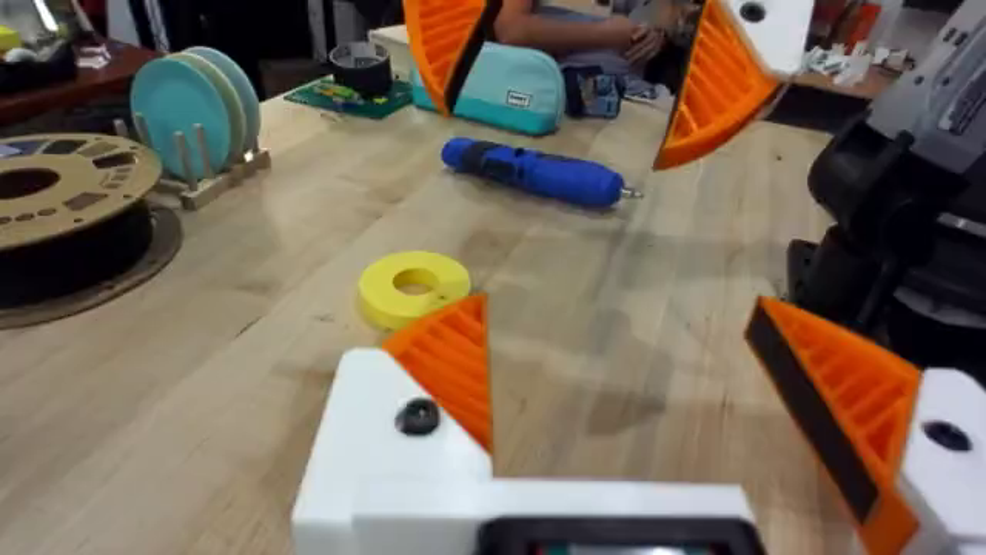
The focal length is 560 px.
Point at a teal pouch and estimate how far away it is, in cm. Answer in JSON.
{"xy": [516, 85], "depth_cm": 75.0}
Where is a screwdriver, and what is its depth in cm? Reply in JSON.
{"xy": [530, 170], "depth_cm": 60.2}
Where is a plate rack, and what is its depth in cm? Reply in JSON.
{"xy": [207, 191], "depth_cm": 56.1}
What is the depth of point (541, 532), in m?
0.101
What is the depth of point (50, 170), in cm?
46.2
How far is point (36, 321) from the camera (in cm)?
40.7
